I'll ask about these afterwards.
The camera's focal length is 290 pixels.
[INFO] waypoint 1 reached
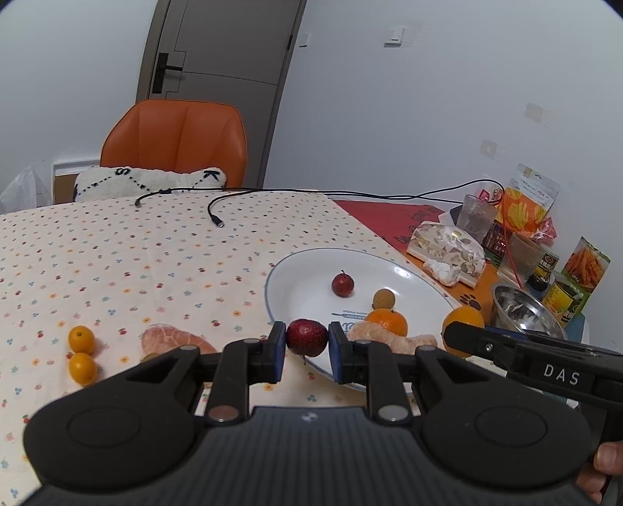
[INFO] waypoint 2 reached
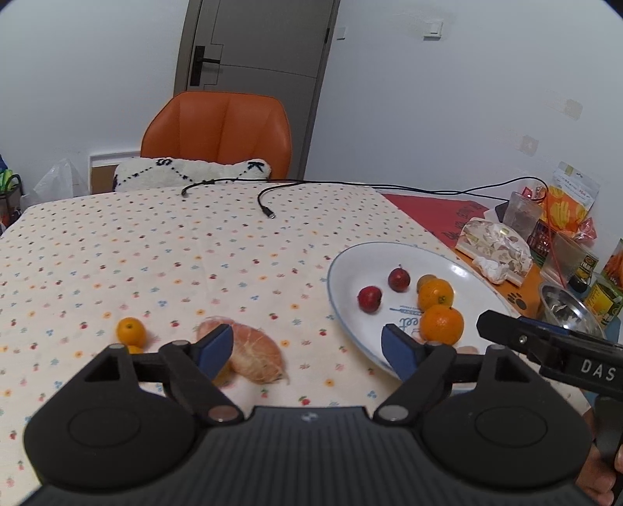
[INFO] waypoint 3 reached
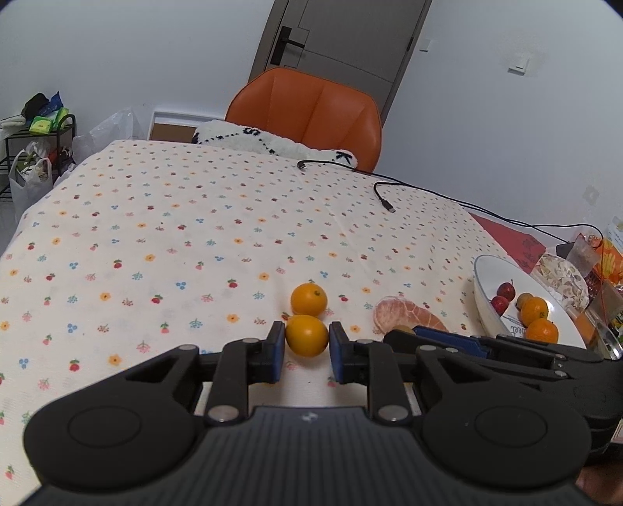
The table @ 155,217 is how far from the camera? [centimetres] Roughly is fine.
about 24 cm
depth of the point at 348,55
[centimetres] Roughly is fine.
about 137 cm
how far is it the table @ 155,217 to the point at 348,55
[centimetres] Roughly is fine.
about 165 cm
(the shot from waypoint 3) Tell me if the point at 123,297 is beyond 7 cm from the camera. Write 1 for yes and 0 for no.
1
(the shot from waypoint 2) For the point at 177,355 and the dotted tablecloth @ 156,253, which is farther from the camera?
the dotted tablecloth @ 156,253
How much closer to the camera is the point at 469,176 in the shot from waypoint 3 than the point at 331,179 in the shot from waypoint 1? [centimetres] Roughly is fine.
26 cm
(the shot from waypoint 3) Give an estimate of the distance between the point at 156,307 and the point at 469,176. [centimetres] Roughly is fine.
about 129 cm
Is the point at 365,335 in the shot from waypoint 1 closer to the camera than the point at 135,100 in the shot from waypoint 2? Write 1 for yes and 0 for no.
1
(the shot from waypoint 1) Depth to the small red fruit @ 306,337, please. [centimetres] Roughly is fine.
about 14 cm
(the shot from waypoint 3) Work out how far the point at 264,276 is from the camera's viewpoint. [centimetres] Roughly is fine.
about 22 cm
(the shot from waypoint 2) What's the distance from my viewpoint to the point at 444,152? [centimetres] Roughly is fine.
about 95 cm
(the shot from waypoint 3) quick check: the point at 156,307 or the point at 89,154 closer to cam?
the point at 156,307
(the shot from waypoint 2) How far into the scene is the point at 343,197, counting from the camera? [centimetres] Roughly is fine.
about 54 cm
